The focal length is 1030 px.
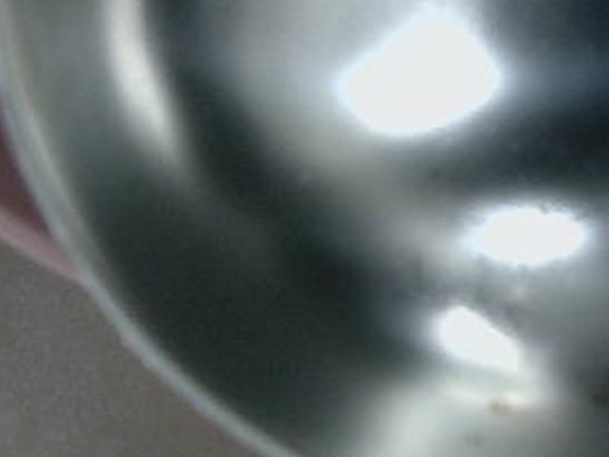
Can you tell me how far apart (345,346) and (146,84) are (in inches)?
1.36

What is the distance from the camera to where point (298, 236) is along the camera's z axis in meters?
0.111

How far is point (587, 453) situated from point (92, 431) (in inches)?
6.43

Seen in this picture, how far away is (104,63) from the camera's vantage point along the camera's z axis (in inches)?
4.43

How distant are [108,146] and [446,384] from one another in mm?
43

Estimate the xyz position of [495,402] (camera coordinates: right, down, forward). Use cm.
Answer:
(1.9, 1.8, 10.3)

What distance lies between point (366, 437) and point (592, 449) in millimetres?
22

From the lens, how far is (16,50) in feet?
0.362

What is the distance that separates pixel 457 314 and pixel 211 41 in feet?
0.127

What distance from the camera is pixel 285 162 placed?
112 mm

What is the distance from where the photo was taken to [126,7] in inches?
4.45

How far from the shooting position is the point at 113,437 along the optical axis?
24.1 cm

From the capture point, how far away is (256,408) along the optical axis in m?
0.105

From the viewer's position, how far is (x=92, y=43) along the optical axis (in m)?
0.112

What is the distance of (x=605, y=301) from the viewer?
0.347 feet

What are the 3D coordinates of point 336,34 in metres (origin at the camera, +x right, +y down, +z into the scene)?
(0.004, -0.021, 0.112)

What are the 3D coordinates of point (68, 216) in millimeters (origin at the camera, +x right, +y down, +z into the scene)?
(-23, -1, 110)
